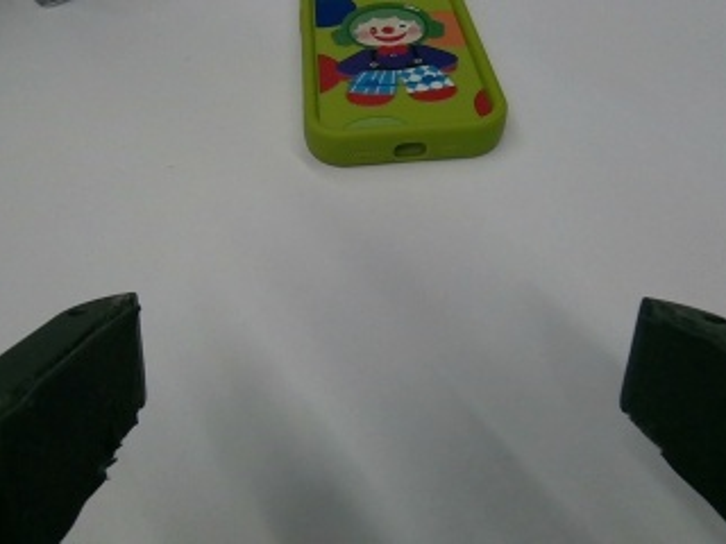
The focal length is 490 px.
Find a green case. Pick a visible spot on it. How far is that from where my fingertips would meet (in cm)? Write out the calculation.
Where the fingertips would meet: pixel (372, 309), depth ≈ 11.2 cm
Green case: pixel (404, 103), depth ≈ 18.5 cm
Forward = object depth − fingertip depth = 18.5 − 11.2 = 7.3 cm
Right of the fingertips ≈ 1.8 cm
Down from the fingertips ≈ -7.2 cm
Straight-line distance = √(forward² + right² + down²) = √(7.3² + 1.8² + (-7.2)²) = 10.4 cm
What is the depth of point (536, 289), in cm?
14.8
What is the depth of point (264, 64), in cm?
22.5
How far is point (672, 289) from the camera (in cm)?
14.5
